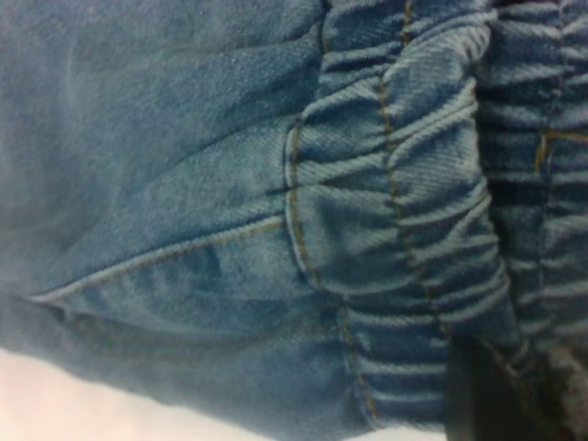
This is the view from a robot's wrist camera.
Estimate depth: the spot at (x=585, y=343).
It's 117 mm away.
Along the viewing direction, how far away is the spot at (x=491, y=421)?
Close to 89 mm.
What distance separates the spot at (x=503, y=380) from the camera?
Estimated at 101 mm.
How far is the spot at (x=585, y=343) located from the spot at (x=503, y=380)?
That's roughly 28 mm.
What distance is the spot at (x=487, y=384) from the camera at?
I'd estimate 100 mm.
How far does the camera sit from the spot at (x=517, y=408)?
93 mm, roughly.
